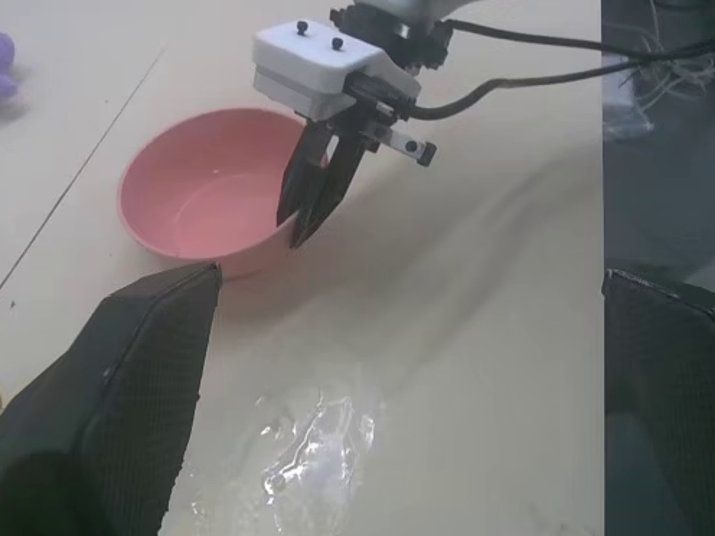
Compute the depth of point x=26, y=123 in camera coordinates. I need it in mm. 474
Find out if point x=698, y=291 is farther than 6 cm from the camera yes
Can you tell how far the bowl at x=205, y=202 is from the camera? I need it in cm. 38.9
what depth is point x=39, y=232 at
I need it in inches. 15.9
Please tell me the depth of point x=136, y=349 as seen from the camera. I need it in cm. 6.8
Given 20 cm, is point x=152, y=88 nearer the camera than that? no
